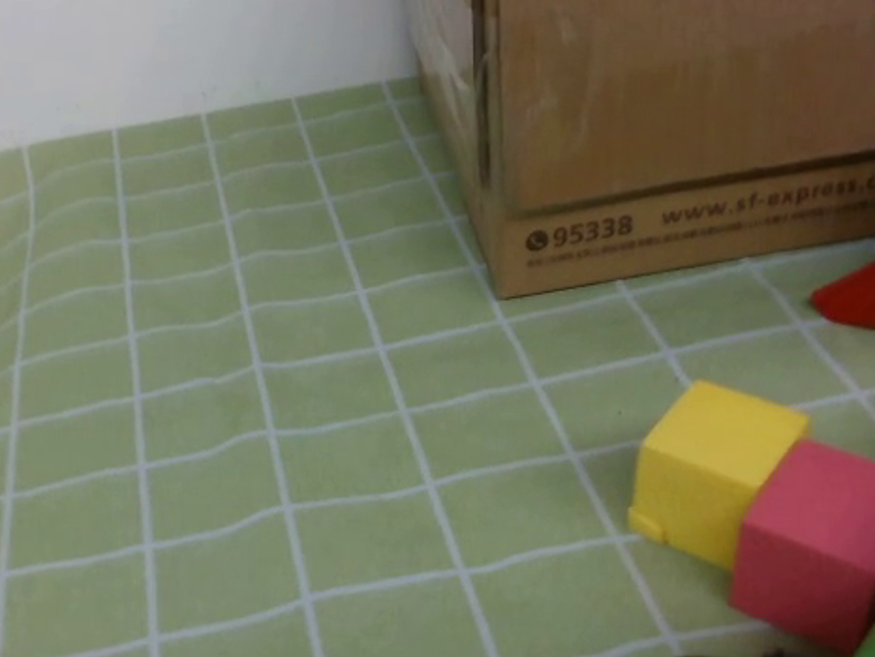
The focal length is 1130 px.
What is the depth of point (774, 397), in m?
0.390
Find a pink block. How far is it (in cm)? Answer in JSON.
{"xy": [827, 539], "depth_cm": 29.4}
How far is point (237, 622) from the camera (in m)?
0.349
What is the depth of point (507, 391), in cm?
41.4
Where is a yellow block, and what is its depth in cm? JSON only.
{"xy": [720, 468], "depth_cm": 32.0}
